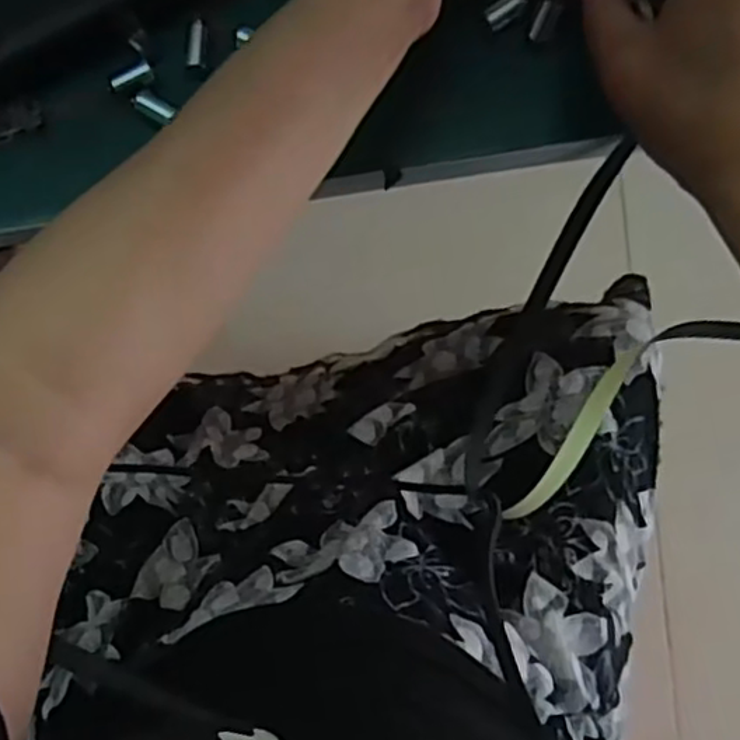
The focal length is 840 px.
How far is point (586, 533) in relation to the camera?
0.56m

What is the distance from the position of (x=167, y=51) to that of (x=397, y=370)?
421mm

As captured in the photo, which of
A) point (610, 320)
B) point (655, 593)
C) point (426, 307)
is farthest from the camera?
point (655, 593)

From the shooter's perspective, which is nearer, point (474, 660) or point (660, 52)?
point (660, 52)

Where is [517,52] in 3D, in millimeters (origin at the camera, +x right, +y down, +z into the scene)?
(64, -139, 390)

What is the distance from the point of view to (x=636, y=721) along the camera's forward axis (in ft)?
3.52

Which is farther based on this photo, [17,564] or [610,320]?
[610,320]

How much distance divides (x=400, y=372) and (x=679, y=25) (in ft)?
1.52

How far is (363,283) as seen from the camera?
35.14 inches

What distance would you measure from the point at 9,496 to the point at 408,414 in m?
0.44

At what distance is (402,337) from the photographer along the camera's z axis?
80.7cm

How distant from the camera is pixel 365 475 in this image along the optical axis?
0.60m

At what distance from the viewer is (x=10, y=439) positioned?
9.65 inches

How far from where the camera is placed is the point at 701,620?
1.03 meters

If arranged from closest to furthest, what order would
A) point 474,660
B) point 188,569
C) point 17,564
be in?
point 17,564, point 474,660, point 188,569

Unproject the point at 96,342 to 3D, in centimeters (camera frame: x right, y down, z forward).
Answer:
(-8.6, -0.8, 25.9)

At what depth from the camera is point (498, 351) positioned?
0.69m

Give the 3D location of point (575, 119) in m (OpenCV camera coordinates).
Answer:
(0.091, -0.111, 0.396)

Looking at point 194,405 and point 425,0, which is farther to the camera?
point 194,405

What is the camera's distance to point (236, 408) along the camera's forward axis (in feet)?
2.54

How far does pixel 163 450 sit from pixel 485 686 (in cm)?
38.1

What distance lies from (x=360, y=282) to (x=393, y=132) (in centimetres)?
48.5

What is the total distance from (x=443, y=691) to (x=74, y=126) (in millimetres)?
313
